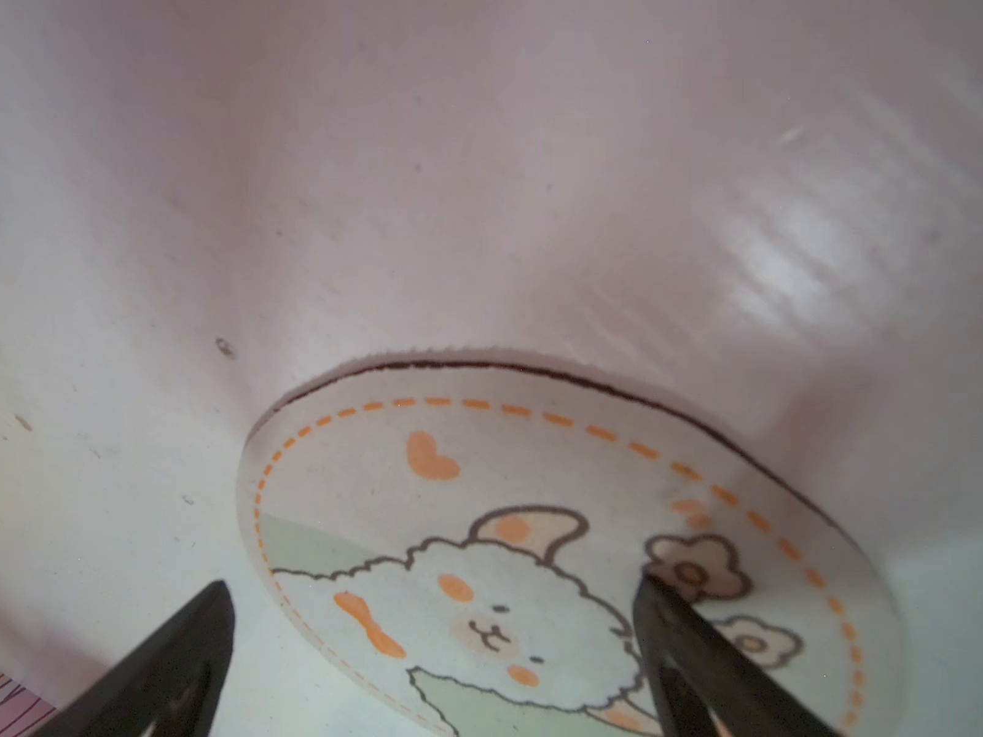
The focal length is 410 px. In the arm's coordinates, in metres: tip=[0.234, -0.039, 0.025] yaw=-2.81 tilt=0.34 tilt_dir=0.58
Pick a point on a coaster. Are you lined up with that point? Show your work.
Coaster: at (462, 502)
Spot straight below the gripper: (464, 543)
Gap right in the picture ≈ -0.001 m
Gap up in the picture ≈ 0.014 m
Picture right, in the arm's axes = (cos(yaw), sin(yaw)) = (cos(-2.81), sin(-2.81)) = (-0.946, -0.326)
Picture up, in the arm's axes = (-sin(yaw), cos(yaw)) = (0.326, -0.946)
Move = gap right × picture right + gap up × picture up = -0.001 × (-0.946, -0.326) + 0.014 × (0.326, -0.946) = (0.006, -0.013) m
New position = tip + move = (0.234, -0.039) + (0.006, -0.013) = (0.240, -0.052) m
Distance to move = √(0.006² + (-0.013)²) = 0.014 m
Lined up (within 0.02 m)? 0.014 < 0.02, so yes
